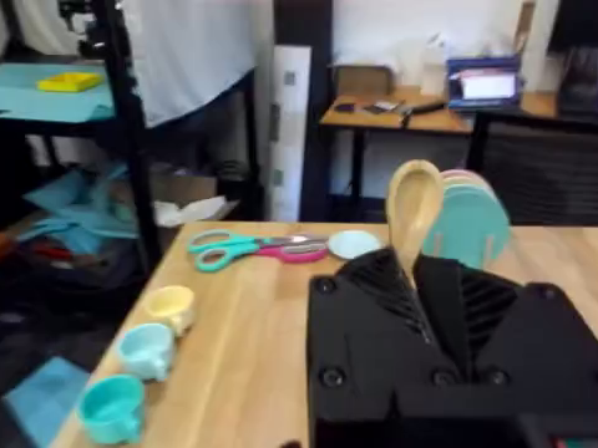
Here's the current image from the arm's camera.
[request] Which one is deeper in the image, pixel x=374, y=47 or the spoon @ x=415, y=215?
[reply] Pixel x=374, y=47.
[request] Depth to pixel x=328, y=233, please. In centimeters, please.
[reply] 74 centimeters.
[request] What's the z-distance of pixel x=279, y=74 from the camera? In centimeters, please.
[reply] 208 centimeters.
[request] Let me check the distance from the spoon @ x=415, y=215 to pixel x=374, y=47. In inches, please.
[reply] 85 inches.
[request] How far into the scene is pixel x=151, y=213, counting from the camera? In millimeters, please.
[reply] 1482 millimeters.
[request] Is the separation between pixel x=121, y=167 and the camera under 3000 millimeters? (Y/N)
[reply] Y.
